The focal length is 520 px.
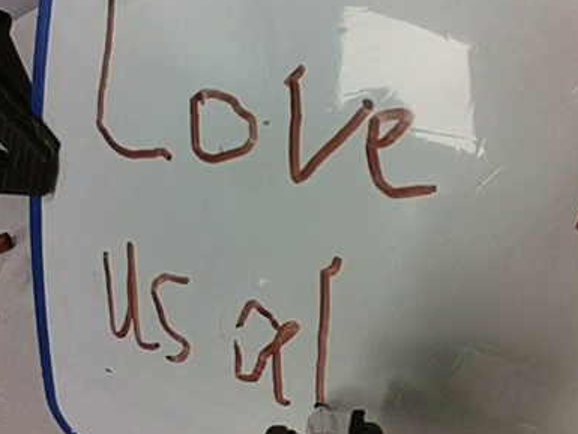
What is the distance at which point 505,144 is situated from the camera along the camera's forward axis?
102 mm

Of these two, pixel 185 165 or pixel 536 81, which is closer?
pixel 536 81

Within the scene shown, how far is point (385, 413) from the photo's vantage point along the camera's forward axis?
0.429 feet

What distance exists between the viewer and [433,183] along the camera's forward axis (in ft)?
0.36

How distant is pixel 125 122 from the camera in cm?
14.2

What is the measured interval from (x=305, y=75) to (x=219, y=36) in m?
0.03

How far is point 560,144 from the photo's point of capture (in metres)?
0.10

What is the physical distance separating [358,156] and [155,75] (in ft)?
0.20

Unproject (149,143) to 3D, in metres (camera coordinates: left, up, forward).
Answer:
(0.039, 0.020, 0.140)

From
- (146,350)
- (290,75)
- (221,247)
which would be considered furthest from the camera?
(146,350)

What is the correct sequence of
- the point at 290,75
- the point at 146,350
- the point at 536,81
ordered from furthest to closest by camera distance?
the point at 146,350 → the point at 290,75 → the point at 536,81

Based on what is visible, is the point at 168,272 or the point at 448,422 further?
the point at 168,272

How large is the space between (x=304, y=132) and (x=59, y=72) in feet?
0.28

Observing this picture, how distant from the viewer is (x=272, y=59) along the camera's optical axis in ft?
0.39

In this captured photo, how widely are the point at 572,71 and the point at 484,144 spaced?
25 mm

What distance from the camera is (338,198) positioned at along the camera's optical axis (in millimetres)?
121

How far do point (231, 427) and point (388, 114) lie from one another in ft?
0.35

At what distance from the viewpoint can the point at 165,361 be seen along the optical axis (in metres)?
0.16

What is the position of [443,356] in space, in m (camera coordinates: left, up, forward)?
(-0.037, -0.034, 0.120)

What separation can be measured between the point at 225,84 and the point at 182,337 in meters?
0.08

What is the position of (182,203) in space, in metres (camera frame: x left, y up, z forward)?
(0.029, 0.004, 0.140)

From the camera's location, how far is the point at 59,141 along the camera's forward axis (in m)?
0.16

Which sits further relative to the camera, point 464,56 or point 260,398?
point 260,398
